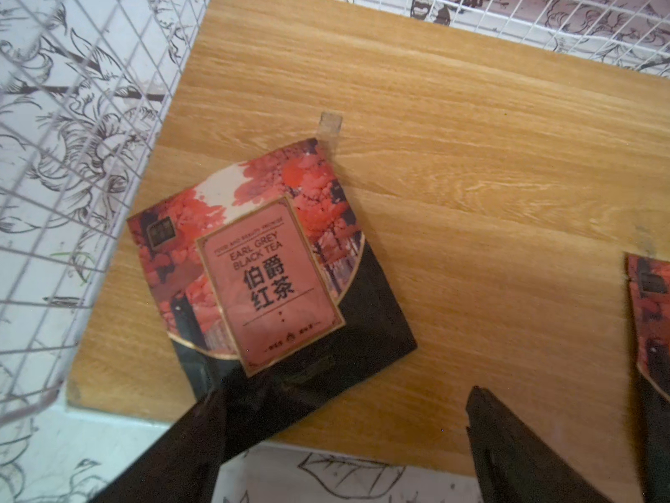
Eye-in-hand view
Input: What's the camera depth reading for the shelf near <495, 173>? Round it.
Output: 13 cm.
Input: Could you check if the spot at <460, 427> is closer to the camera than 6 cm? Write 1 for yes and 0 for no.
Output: 0
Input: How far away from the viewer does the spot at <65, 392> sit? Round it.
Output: 11 cm.
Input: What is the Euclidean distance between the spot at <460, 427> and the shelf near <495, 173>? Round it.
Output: 10 cm.
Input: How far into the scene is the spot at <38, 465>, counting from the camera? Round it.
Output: 11 cm.
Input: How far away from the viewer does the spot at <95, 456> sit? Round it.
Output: 11 cm.
